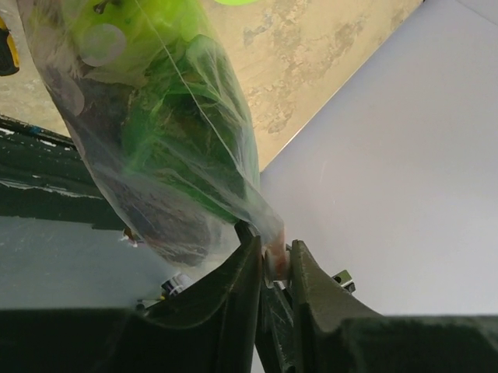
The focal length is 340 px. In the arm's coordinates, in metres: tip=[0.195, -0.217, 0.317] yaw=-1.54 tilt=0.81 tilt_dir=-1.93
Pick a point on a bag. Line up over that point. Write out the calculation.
Bag: pixel (131, 61)
Going straight down, the gripper lands at: (236, 201)
Error right in the picture ≈ 0.007 m (measured in the arm's xy plane; from this camera angle, the point appears left of the landing spot)
Error up in the picture ≈ 0.021 m
Picture right, in the arm's axes = (cos(yaw), sin(yaw)) = (cos(-1.54), sin(-1.54)) = (0.031, -1.000)
Picture up, in the arm's axes = (-sin(yaw), cos(yaw)) = (1.000, 0.031)
Move = error right × picture right + error up × picture up = 0.007 × (0.031, -1.000) + 0.021 × (1.000, 0.031) = (0.021, -0.006) m
Goal = tip + move = (0.195, -0.217) + (0.021, -0.006) = (0.216, -0.223) m
Distance to move = √(0.021² + (-0.006)²) = 0.022 m
Already lined up (within 0.02 m)? 0.022 ≥ 0.02, so no
